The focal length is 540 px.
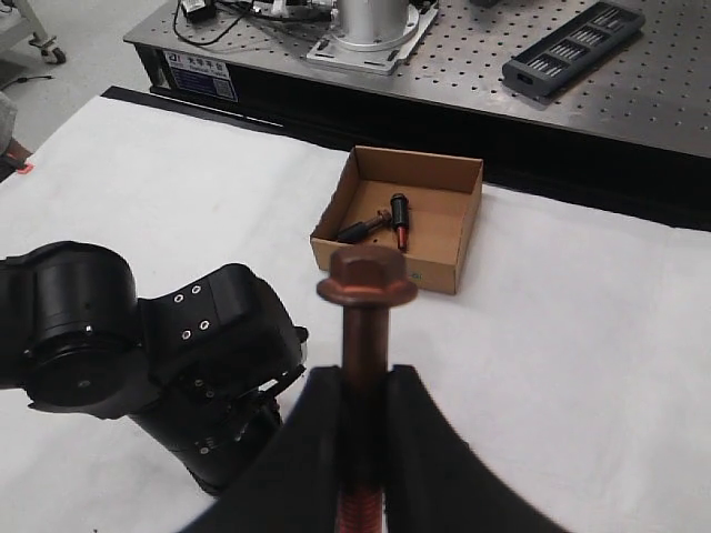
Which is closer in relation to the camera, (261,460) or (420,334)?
(261,460)

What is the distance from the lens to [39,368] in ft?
0.81

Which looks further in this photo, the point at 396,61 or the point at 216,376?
the point at 396,61

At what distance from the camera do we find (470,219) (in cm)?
55.0

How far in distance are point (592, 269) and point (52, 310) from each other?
18.23 inches

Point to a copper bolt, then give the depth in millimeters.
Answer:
(364, 290), 103 millimeters

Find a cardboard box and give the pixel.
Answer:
[444, 257]

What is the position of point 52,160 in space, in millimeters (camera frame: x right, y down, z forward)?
(-418, -111, 745)

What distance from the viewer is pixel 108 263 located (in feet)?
0.91

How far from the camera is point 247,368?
1.010 ft

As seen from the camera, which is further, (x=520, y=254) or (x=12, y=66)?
(x=12, y=66)

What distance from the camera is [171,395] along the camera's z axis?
0.30 metres

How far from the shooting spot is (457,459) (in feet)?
0.27

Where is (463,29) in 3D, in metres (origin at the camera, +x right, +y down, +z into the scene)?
(0.131, -0.274, 0.705)

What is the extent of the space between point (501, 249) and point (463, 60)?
250 millimetres

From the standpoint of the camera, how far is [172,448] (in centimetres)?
33.7

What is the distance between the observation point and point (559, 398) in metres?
0.46

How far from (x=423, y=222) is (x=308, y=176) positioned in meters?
0.16

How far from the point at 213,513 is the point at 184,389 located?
0.831ft
